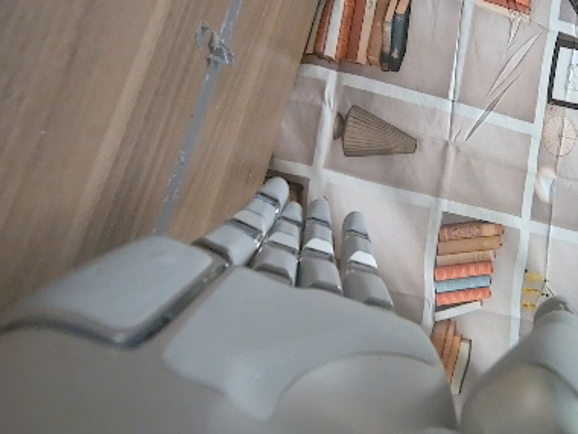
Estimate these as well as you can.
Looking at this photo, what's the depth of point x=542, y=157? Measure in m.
0.486
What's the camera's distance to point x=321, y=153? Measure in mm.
533
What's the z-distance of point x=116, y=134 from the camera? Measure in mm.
204
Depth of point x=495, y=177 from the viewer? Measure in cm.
49.6
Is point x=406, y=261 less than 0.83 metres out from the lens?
Yes.
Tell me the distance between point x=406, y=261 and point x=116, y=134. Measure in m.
0.424
